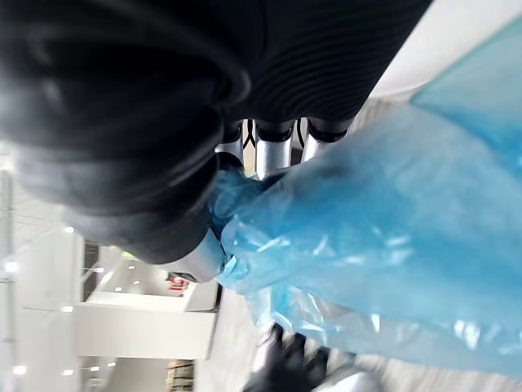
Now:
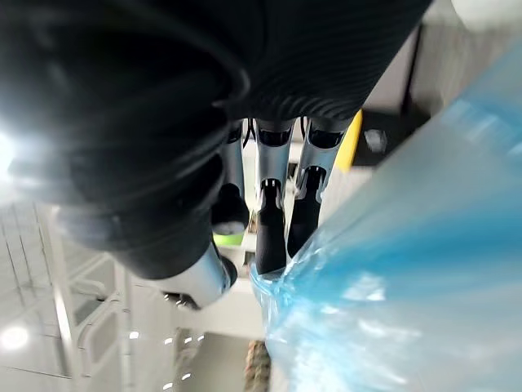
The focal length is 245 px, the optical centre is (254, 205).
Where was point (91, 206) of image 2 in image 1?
on the gripper
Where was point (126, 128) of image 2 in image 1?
on the gripper
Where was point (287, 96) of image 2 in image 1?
on the gripper
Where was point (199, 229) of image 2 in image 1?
on the gripper
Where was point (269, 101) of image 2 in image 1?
on the gripper
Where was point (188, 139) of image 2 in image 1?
on the gripper
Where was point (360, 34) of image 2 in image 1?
on the gripper
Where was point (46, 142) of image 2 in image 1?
moved
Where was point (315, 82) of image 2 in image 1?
on the gripper
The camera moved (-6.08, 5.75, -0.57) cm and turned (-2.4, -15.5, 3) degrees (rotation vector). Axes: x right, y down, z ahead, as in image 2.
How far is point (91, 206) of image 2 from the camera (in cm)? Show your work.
Same point in image 1: it moves with the camera, so can't triangulate
Depth ~ 5.0 cm
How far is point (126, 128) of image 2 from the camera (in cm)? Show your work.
Same point in image 1: it moves with the camera, so can't triangulate
Depth ~ 4.5 cm
